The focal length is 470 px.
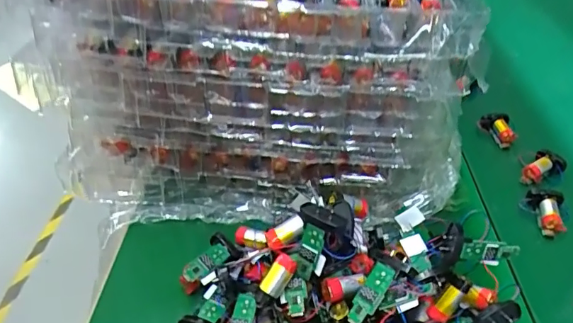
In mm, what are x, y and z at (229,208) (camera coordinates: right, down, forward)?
(-52, 43, 434)

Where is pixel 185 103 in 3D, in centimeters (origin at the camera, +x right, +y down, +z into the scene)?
(-7.4, -4.3, 35.0)

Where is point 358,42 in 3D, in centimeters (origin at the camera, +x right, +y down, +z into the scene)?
(4.8, -7.9, 31.2)

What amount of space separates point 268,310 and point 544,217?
0.928ft

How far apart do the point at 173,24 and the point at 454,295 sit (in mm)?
270

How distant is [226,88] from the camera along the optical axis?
336 millimetres

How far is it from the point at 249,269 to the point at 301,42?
162mm

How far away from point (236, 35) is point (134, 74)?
0.249 feet

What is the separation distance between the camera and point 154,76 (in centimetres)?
32.2

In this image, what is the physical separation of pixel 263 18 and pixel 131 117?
13.5 centimetres

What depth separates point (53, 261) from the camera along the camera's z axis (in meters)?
1.317

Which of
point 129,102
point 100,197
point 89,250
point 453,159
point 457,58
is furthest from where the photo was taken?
point 89,250

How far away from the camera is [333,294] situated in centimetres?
31.8

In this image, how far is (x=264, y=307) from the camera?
34.3cm

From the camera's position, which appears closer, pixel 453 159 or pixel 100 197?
pixel 100 197

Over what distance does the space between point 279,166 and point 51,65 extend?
207 millimetres

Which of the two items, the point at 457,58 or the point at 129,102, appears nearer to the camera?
the point at 457,58

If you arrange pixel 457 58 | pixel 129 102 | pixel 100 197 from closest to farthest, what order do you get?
pixel 457 58, pixel 129 102, pixel 100 197

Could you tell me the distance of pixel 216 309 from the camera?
1.089ft

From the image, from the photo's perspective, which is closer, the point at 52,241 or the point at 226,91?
the point at 226,91

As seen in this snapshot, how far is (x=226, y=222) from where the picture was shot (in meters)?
0.436

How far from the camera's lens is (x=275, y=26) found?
12.12 inches

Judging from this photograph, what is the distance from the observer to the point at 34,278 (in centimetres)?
133.3
